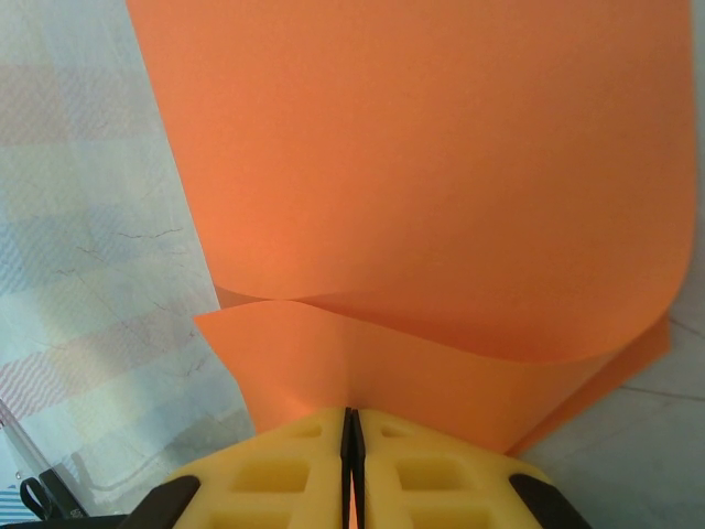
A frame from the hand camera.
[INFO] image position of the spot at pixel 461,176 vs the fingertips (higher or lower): higher
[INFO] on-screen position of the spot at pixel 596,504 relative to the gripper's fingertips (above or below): below
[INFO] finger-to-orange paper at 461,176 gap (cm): 5.9
